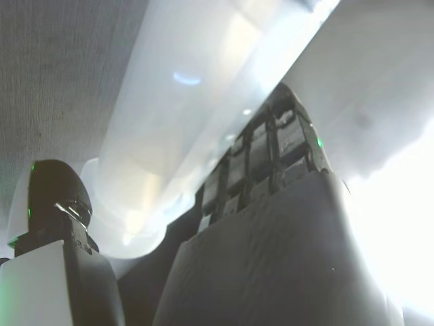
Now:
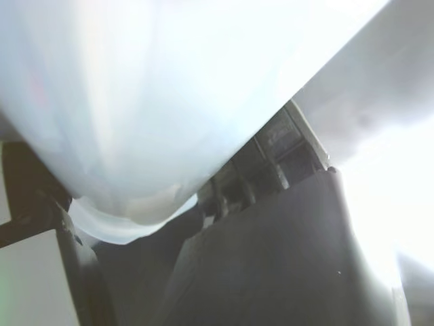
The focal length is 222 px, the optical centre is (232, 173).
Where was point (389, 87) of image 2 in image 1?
[342, 142]
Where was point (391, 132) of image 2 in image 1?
[353, 180]
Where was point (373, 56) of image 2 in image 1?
[324, 118]
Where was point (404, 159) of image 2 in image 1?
[371, 204]
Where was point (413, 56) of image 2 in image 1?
[356, 116]
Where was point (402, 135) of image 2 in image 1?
[363, 182]
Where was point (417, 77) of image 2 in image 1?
[363, 132]
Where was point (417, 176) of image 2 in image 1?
[387, 220]
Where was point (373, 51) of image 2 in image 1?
[323, 114]
